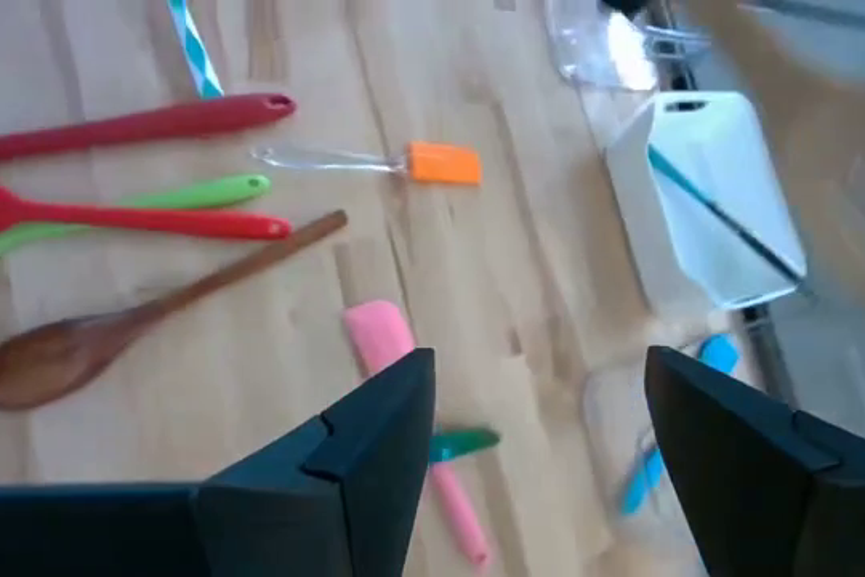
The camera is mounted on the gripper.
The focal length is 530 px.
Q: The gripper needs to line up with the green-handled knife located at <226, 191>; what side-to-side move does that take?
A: Left: 19.5 centimetres.
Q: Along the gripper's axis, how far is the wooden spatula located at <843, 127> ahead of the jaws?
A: 35.4 centimetres.
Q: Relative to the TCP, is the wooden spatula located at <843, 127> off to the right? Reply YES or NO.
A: YES.
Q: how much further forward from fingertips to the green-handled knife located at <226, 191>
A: 25.0 centimetres.
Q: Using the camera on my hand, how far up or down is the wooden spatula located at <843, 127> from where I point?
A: Up: 2.7 centimetres.
